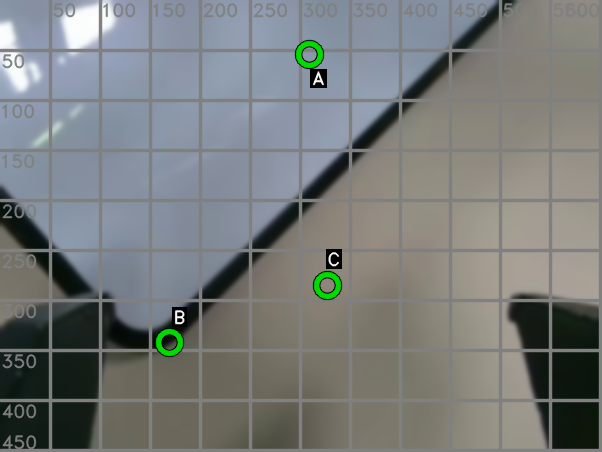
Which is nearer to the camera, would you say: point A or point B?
point B

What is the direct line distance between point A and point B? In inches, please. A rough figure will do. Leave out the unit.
3

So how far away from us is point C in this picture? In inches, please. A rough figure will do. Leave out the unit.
6

